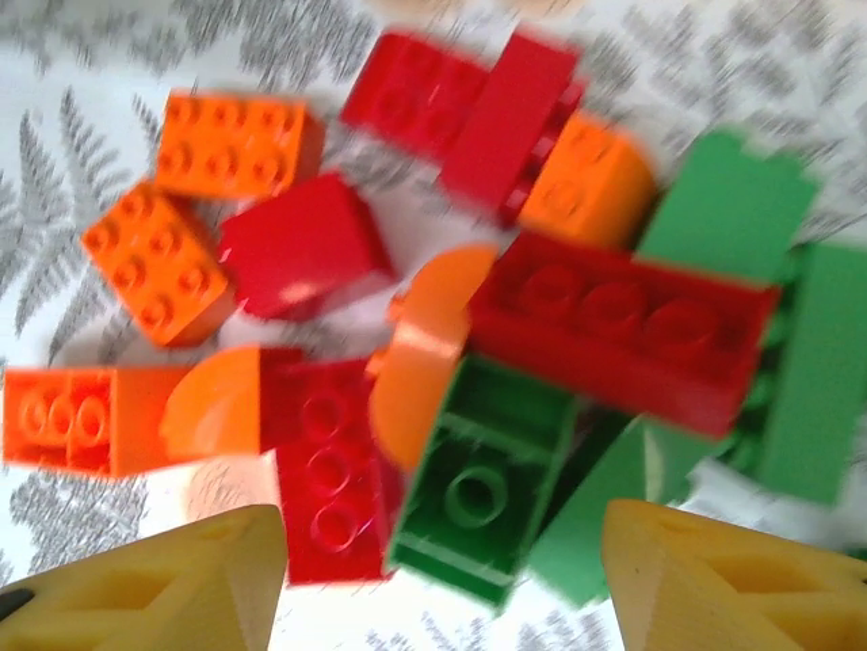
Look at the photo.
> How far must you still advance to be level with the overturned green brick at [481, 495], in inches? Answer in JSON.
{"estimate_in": 1.4}
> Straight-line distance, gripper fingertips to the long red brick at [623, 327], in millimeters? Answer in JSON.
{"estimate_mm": 62}
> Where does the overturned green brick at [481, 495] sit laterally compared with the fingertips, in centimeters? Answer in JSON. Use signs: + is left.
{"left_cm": -1.0}
